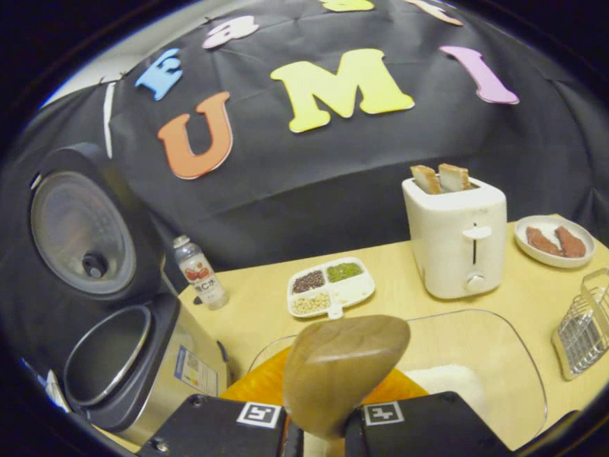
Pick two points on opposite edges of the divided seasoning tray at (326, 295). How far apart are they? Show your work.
Physical size ≈ 16.0 cm
Edge pixels: (287, 305), (371, 277)
Size in pixels = √((371 - 287)² + (305 - 277)²) = 89 px
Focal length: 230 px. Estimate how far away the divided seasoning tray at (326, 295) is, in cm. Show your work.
Depth = focal length × physical size / size in pixels = 230 × 16.0 / 89 = 41.3 cm
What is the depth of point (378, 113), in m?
0.464
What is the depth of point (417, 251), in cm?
34.0
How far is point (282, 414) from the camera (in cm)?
6.3
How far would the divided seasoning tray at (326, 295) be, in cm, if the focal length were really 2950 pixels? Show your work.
Depth = focal length × physical size / size in pixels = 2950 × 16.0 / 89 = 530.3 cm
